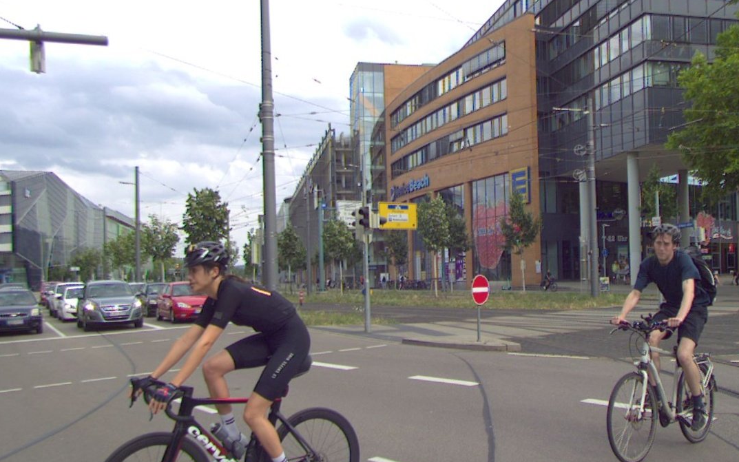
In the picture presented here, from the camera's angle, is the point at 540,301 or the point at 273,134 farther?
the point at 540,301

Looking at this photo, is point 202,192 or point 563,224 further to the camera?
point 563,224

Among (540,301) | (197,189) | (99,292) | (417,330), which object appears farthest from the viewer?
(197,189)

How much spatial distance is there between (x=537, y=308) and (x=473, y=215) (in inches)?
1560

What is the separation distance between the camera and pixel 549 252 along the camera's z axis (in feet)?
198

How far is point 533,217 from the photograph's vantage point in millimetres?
58203

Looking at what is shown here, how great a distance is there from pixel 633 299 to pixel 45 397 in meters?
7.88

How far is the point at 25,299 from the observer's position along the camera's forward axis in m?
24.0

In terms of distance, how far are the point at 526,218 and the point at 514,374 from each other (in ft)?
133

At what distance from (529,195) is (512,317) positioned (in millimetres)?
36674

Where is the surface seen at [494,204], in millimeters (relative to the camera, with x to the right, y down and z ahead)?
(11862, -2400, 63729)

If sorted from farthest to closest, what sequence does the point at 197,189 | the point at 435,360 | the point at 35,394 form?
the point at 197,189, the point at 435,360, the point at 35,394

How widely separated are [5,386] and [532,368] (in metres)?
8.17

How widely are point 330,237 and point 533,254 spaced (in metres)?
19.1

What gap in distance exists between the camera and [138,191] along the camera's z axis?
5114 cm

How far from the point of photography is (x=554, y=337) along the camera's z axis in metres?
15.9

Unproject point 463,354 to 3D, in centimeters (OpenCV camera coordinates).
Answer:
(173, 216, 1228)

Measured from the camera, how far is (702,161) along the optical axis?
3898 centimetres

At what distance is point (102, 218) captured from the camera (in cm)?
7796

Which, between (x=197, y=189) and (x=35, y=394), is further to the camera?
(x=197, y=189)

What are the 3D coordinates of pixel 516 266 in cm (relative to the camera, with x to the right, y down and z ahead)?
(1313, 309, 6021)

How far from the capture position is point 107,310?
22.1 m

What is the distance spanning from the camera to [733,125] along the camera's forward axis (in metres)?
35.5
